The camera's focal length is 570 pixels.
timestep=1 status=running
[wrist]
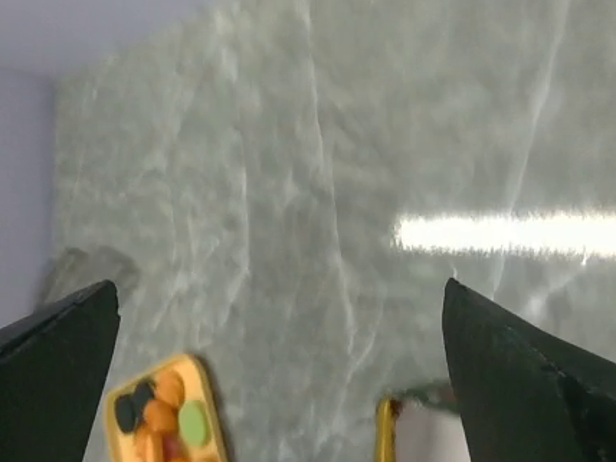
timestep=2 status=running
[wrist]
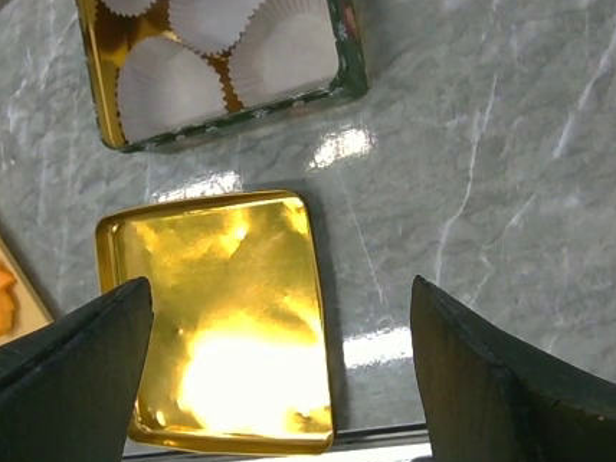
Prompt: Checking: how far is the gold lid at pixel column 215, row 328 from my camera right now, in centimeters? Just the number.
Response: 40.4

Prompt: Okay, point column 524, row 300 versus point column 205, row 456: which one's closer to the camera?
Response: point column 524, row 300

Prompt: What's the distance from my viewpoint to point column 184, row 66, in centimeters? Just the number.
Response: 38.2

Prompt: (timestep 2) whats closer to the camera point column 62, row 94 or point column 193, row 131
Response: point column 193, row 131

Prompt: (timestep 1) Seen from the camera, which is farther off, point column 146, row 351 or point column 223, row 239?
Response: point column 146, row 351

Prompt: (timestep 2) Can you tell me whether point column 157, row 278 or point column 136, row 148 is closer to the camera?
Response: point column 136, row 148

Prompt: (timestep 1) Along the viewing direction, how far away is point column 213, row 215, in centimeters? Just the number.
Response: 55.1

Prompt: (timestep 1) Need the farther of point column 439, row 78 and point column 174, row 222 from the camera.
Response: point column 174, row 222

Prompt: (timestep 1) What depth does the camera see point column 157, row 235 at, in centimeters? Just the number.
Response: 62.4

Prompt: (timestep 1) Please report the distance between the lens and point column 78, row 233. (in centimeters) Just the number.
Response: 77.0

